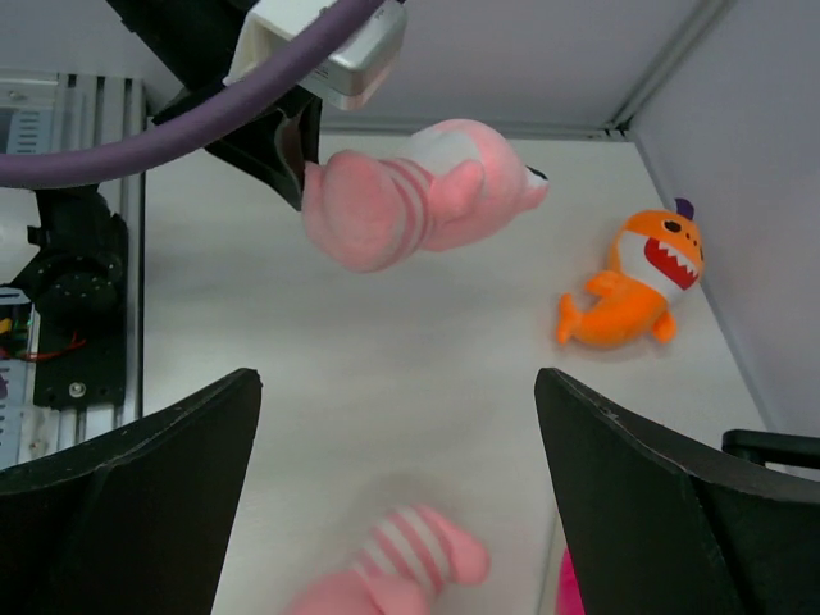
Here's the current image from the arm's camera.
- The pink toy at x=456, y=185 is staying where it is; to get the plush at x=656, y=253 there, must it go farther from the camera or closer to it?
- closer
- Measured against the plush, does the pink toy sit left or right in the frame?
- left
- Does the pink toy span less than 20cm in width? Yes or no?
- yes
